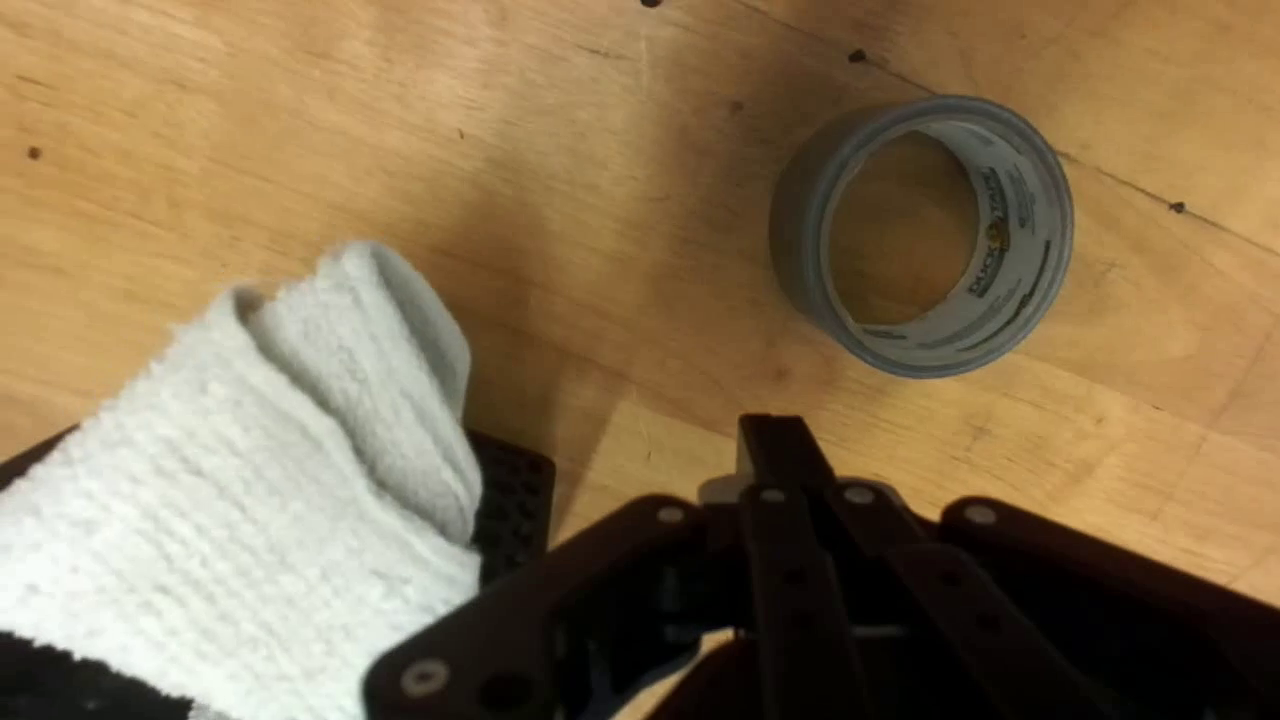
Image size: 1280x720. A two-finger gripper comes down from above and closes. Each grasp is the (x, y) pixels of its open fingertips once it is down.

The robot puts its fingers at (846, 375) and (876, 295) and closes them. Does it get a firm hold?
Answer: Yes

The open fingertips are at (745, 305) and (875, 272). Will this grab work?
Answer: Yes

